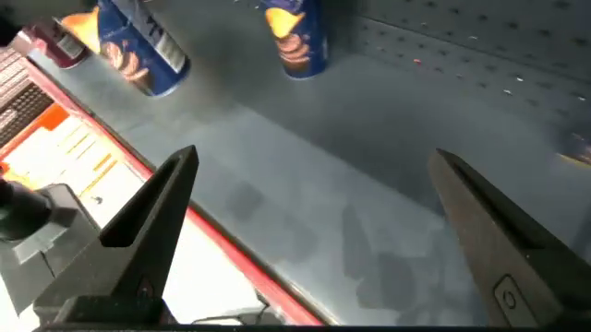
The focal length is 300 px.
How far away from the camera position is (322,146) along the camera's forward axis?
35.9 centimetres

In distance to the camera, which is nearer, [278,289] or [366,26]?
[278,289]

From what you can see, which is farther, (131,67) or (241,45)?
(241,45)

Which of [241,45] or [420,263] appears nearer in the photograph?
[420,263]

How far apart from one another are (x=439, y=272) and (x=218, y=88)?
0.36m

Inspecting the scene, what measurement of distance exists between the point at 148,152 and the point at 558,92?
1.547 feet

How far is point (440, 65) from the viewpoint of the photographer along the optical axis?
35.3 centimetres

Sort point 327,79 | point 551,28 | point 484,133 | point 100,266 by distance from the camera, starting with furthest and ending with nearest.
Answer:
point 327,79
point 484,133
point 551,28
point 100,266

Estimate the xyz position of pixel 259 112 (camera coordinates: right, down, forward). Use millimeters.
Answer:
(-44, -69, 400)

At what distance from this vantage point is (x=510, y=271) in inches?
3.01

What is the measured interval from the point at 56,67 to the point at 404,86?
23.36 inches

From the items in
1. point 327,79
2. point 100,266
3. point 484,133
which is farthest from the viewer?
point 327,79

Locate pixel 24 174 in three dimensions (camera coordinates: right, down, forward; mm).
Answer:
(-649, 23, 724)

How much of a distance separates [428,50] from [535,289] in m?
0.34

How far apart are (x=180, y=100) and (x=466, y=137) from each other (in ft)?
1.24

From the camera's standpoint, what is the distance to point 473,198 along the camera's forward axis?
0.09m

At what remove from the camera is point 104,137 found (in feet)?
1.45

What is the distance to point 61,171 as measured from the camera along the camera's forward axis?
790mm

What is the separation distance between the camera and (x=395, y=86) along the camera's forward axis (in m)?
0.38

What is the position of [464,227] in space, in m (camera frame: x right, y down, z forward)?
(0.055, 0.020, 0.097)

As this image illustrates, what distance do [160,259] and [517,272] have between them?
0.314 ft

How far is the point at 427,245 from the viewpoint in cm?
28.7

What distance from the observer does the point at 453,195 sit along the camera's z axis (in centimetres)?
10.3
